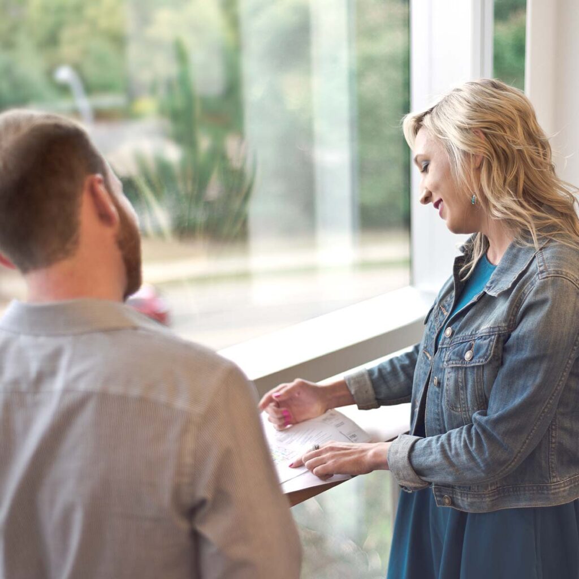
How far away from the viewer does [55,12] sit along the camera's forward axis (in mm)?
1650

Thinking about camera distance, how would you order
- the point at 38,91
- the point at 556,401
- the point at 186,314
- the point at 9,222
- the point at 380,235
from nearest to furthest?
the point at 9,222
the point at 556,401
the point at 38,91
the point at 186,314
the point at 380,235

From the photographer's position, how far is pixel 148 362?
0.80 meters

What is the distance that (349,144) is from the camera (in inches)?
99.8

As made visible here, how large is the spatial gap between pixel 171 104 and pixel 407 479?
3.78 ft

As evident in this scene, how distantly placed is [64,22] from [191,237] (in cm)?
66

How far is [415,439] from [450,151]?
614mm

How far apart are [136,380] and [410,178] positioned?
6.65ft

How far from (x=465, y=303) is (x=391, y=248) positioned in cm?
115

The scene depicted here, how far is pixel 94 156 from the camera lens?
84 cm

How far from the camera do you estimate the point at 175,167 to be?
1.98m

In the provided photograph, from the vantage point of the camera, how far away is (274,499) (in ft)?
2.75

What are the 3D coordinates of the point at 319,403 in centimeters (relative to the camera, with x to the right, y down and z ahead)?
(7, 28, 178)

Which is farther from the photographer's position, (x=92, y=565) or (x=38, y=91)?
(x=38, y=91)

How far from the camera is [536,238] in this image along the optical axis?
141cm

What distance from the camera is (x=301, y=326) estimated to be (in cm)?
241

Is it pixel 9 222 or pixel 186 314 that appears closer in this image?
pixel 9 222

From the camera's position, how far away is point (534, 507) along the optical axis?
1479 mm

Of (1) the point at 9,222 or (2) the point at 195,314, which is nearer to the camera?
(1) the point at 9,222

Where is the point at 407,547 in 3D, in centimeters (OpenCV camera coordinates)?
(29, 63, 174)

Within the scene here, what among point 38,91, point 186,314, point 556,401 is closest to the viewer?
point 556,401

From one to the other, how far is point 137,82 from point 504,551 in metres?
1.42

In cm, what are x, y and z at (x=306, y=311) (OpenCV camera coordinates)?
(6, 7, 245)
